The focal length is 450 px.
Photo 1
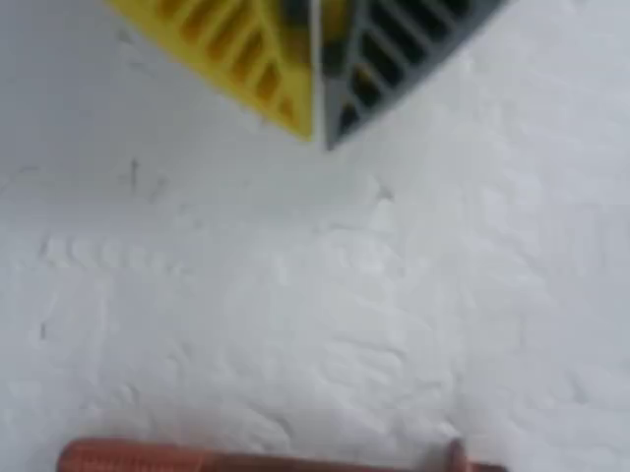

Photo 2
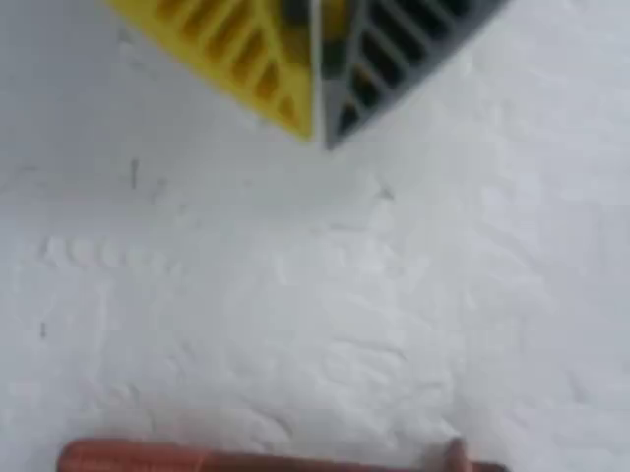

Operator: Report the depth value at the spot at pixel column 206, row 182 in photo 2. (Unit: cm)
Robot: 15.2
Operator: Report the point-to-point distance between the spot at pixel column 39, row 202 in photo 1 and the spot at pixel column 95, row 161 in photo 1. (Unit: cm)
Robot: 2.3
